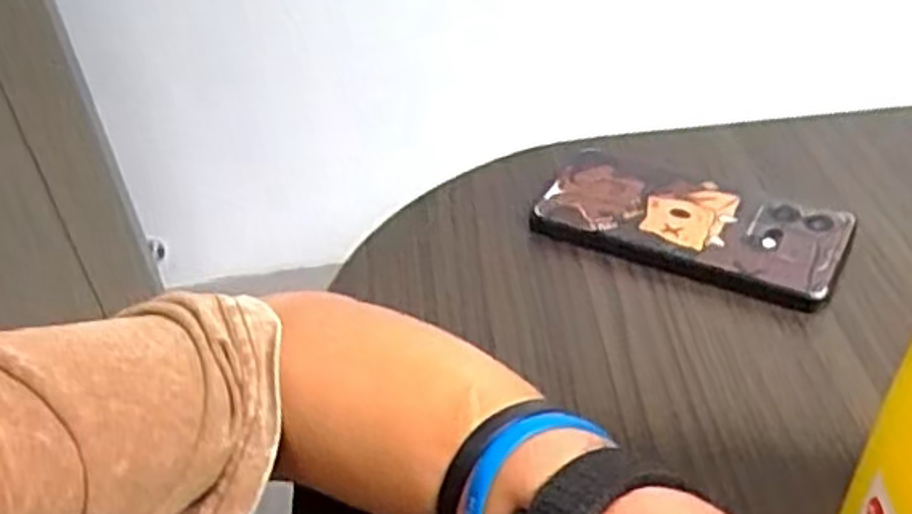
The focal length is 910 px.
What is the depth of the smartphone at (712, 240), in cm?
50.2
